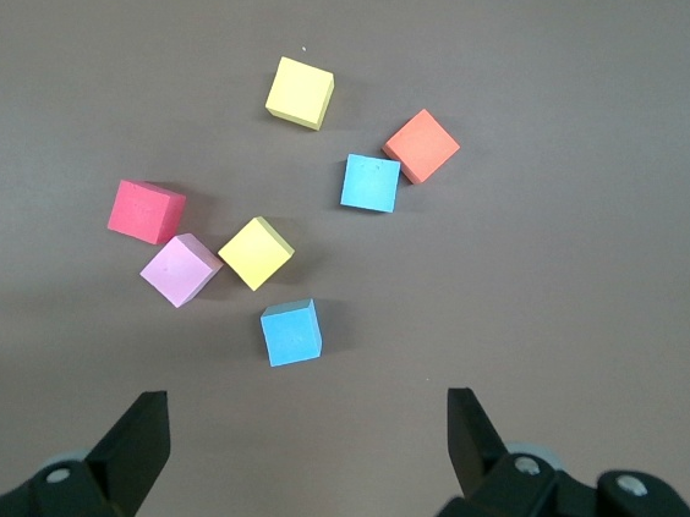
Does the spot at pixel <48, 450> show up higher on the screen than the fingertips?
no
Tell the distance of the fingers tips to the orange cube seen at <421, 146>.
42 centimeters
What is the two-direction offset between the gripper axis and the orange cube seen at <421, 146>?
right: 11 centimeters, then up: 11 centimeters
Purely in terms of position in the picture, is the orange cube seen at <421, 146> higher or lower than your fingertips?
higher
